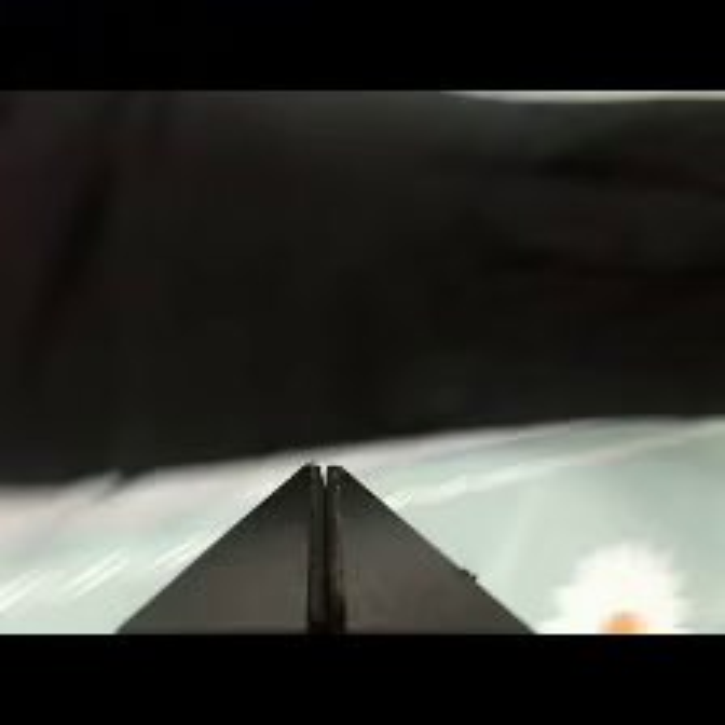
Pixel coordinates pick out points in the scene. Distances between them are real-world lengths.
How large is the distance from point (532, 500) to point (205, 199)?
0.234 m

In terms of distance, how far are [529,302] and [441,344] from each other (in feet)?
0.205

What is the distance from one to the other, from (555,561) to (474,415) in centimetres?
9.9

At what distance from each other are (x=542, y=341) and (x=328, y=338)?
0.434ft

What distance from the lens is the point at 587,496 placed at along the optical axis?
441 millimetres

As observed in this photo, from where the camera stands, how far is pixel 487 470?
0.406m

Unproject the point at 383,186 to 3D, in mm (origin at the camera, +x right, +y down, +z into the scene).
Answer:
(22, -91, 373)

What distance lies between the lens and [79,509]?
1.002ft

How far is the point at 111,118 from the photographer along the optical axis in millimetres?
310

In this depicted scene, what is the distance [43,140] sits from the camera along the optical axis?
0.976 feet

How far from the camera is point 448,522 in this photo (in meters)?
0.393

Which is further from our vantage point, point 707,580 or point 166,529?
point 707,580

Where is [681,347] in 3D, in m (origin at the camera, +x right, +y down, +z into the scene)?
(0.212, -0.017, 0.479)

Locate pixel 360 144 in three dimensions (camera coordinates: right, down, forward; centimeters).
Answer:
(1.1, -10.9, 36.7)

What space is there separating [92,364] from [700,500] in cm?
38.1

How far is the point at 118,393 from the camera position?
0.312 m

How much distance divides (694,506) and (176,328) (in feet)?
1.135

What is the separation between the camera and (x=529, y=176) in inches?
16.45

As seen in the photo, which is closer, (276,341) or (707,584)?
(276,341)

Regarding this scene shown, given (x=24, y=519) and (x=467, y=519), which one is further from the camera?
(x=467, y=519)

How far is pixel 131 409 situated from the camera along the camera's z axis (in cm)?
31.5
